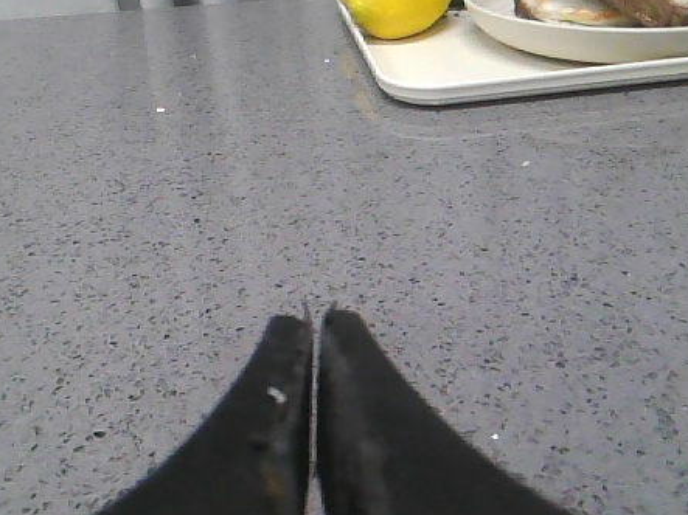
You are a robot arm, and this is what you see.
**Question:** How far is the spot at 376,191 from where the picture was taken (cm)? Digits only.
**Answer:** 32.7

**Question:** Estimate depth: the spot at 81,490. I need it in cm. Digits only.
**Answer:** 19.6

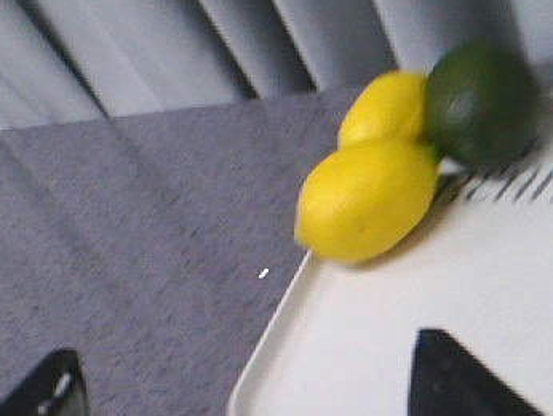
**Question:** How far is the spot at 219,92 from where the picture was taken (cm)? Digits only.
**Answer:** 71.9

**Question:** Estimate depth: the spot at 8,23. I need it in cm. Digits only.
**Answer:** 76.6

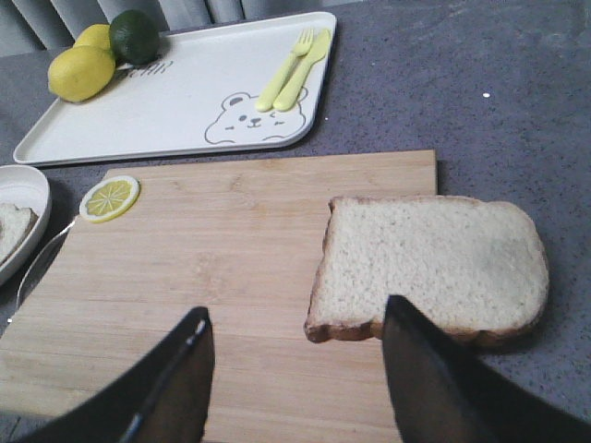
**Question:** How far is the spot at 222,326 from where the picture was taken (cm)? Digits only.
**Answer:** 31.1

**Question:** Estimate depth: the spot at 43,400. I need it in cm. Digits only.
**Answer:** 30.8

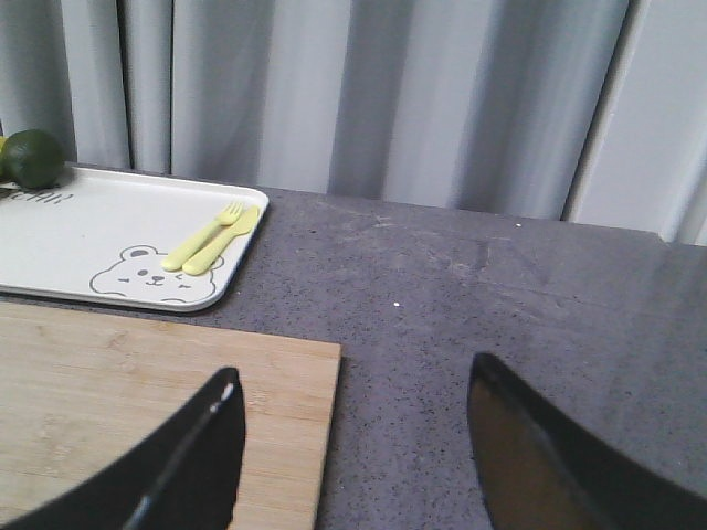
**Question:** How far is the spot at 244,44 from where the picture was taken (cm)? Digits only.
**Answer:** 70.7

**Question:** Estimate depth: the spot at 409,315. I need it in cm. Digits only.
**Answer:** 52.0

